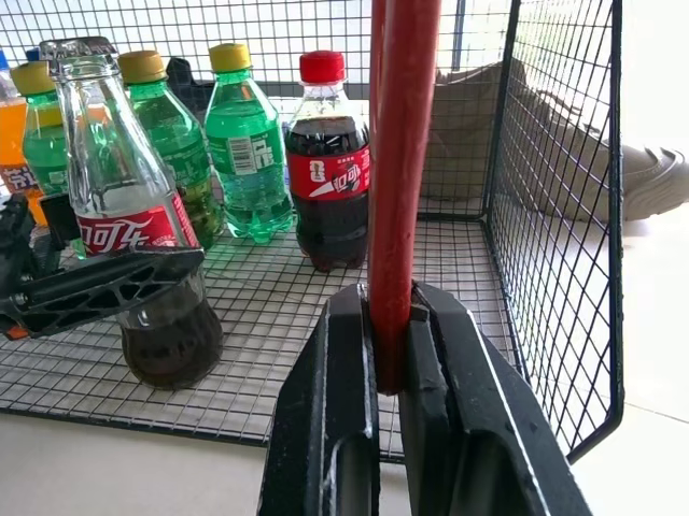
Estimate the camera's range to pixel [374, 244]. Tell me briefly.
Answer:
Estimated at 0.071 metres.
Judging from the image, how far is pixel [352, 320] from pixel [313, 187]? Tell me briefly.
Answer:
My estimate is 0.237 metres.
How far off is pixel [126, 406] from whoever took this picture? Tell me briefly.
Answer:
About 0.243 metres from the camera.
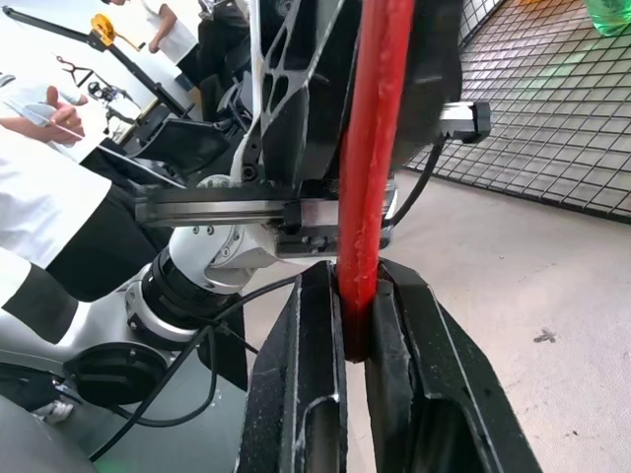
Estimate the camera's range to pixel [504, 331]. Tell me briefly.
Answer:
Estimated at 0.204 metres.
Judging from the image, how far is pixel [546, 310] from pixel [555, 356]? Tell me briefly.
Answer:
My estimate is 0.024 metres.
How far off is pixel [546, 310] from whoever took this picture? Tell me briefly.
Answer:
About 0.196 metres from the camera.
